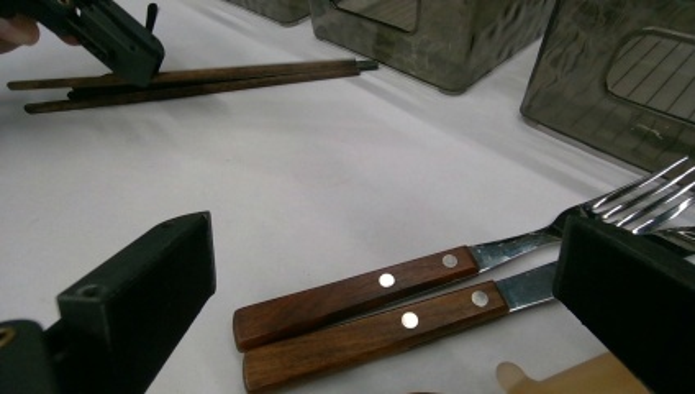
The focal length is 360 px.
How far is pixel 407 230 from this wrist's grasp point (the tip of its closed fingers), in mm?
56

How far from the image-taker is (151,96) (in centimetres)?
26.1

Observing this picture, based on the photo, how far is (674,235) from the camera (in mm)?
141

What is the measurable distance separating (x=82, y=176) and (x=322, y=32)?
199mm

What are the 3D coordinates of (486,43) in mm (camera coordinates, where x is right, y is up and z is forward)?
(84, 93, 215)

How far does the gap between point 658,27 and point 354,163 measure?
139 millimetres

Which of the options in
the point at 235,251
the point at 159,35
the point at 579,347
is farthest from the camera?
the point at 159,35

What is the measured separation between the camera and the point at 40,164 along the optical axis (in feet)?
0.743

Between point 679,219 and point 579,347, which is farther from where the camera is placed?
point 679,219

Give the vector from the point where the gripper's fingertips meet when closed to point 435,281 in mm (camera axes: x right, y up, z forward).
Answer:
(26, -26, 26)

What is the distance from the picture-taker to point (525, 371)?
12.1 cm

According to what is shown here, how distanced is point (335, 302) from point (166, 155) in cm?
15.2

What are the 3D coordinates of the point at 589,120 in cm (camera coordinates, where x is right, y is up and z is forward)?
(12.2, 3.8, 17.8)

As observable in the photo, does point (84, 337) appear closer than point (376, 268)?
Yes

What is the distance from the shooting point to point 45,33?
1.229 ft

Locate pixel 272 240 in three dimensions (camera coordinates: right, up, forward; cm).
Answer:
(-3.5, -2.1, 16.9)

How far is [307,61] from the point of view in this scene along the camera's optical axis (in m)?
0.276

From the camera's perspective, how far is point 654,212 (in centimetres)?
15.0

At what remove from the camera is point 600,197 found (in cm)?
16.1

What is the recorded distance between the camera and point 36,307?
158mm

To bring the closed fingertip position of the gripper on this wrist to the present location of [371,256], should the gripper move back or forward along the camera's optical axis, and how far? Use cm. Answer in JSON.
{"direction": "forward", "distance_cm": 4.5}

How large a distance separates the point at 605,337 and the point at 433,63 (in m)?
0.188

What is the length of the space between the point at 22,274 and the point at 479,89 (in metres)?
0.271

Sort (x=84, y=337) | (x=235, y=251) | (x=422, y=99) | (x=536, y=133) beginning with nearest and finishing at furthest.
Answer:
(x=84, y=337) < (x=235, y=251) < (x=536, y=133) < (x=422, y=99)

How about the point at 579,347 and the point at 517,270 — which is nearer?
the point at 579,347

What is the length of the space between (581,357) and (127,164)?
0.812 feet

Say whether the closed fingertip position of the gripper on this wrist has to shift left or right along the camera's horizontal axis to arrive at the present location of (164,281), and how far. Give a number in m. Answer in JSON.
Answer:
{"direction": "left", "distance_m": 0.043}
